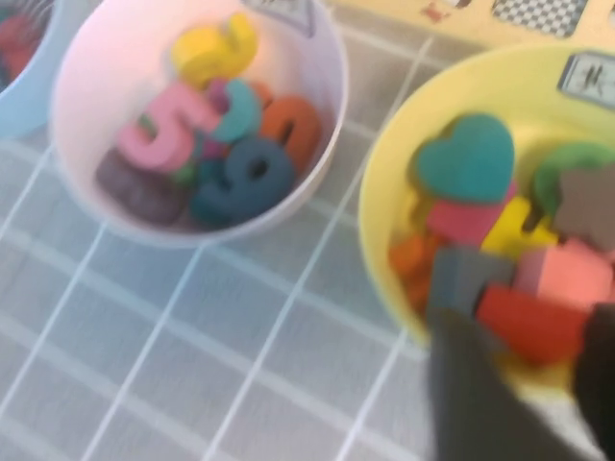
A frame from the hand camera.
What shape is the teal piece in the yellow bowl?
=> A heart.
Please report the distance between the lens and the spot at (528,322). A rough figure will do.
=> The spot at (528,322) sits 19 centimetres from the camera.
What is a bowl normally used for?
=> A bowl is normally used for holding food or small items.
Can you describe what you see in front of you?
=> I see a pale pink bowl of colourful number-shaped pieces and a yellow bowl of colourful shapes on a grey surface with a white grid, with part of a light blue container in the corner.
